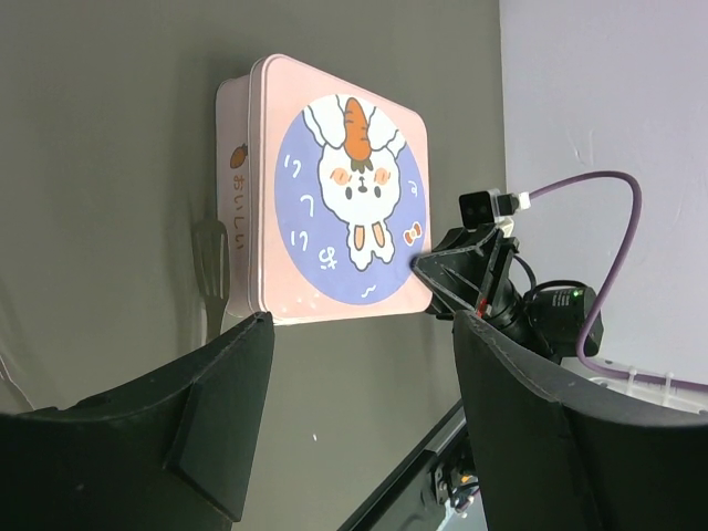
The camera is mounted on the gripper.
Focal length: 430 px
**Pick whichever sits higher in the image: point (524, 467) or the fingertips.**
The fingertips

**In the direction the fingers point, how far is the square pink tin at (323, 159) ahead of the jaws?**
187 mm

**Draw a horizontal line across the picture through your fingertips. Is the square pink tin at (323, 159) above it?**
Yes

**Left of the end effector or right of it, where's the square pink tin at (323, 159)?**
Left

